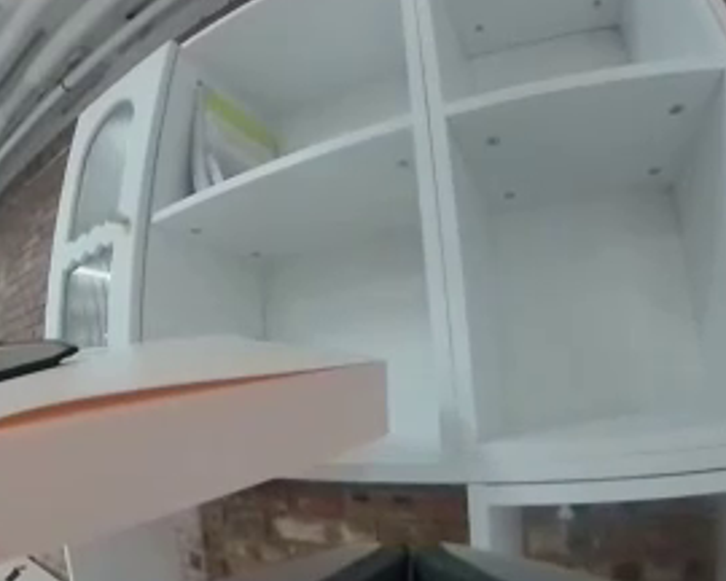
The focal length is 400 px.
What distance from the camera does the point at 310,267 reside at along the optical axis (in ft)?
2.269

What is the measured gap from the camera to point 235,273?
670 millimetres

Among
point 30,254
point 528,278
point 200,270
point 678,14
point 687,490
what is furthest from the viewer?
point 30,254

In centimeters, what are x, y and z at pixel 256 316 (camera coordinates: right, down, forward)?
(-18.5, 4.2, 69.8)

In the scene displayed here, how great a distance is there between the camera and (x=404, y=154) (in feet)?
1.403

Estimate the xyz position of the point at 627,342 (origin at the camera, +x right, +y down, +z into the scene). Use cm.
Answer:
(33.6, 6.1, 45.0)

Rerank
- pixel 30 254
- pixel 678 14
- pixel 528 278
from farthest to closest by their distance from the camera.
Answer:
pixel 30 254 → pixel 528 278 → pixel 678 14

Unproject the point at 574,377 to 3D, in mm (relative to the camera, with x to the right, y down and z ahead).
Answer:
(272, 109, 473)

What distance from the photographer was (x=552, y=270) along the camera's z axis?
0.513 m

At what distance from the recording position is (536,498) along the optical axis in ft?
0.847

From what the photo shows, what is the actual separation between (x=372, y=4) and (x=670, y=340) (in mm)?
636

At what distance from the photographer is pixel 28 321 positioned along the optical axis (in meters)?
1.433

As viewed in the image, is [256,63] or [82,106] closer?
[256,63]

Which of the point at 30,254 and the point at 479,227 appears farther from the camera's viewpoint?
the point at 30,254

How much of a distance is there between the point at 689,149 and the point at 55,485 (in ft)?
1.965

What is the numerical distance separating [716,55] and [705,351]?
329 mm

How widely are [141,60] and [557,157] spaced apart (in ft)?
5.289

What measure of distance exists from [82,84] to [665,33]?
1.993 meters

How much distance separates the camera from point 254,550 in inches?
28.63

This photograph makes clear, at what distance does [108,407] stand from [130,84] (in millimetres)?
709

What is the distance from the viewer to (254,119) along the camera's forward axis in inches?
29.78

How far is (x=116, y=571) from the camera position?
0.605 metres

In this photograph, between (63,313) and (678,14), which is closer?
(678,14)
